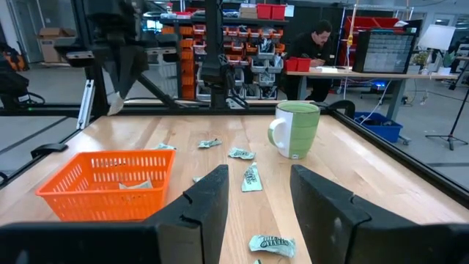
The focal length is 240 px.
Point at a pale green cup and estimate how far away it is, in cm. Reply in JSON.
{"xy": [294, 125], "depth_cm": 45.2}
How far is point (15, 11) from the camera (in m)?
4.31
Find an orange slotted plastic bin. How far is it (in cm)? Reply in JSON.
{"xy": [82, 194], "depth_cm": 27.9}
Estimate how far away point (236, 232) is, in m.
0.30
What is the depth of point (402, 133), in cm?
288.7
